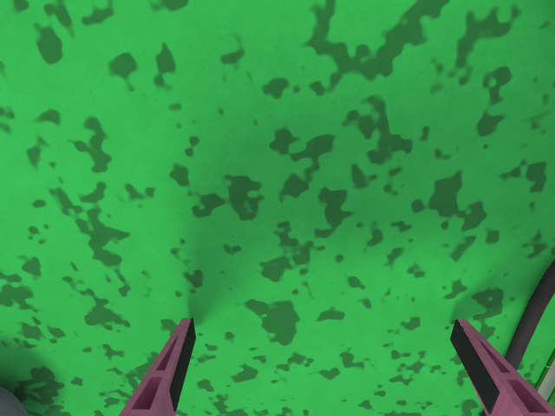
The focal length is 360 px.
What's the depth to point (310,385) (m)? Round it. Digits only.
0.17
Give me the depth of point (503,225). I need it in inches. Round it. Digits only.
5
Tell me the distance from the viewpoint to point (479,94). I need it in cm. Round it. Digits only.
11
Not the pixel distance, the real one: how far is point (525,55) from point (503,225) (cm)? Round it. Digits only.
6
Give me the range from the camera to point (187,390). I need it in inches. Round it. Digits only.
7
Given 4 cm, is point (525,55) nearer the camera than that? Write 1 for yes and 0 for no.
0
